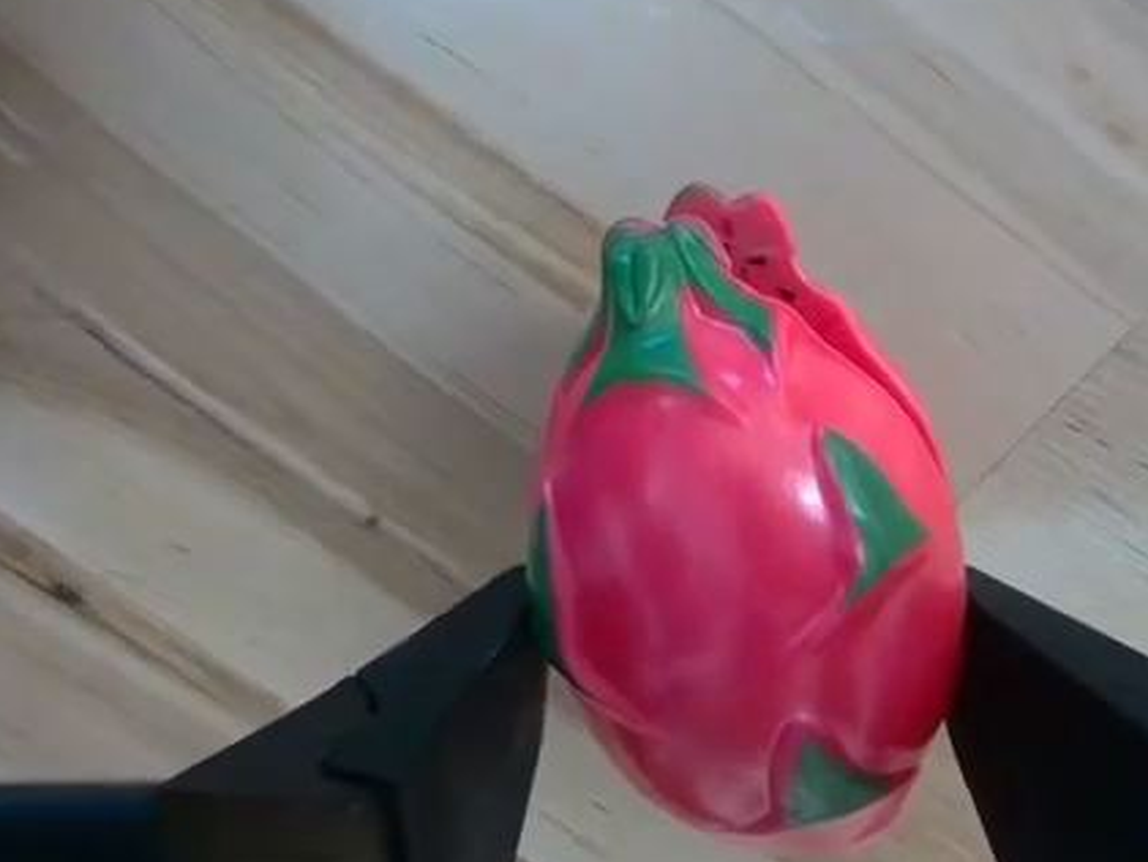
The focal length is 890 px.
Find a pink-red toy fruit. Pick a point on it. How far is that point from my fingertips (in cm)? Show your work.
Where the fingertips would meet: pixel (759, 613), depth: about 11.0 cm
Pink-red toy fruit: pixel (748, 516), depth: about 8.1 cm
Ahead = object depth - fingertip depth = 8.1 - 11.0 = -2.9 cm
Right of the fingertips: about -0.4 cm
Down from the fingertips: about -1.4 cm
Distance = sqrt(ahead^2 + right^2 + down^2) = sqrt((-2.9)^2 + (-0.4)^2 + (-1.4)^2) = 3.2 cm
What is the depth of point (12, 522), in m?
0.141
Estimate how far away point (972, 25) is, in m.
0.097
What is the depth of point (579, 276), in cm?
11.4
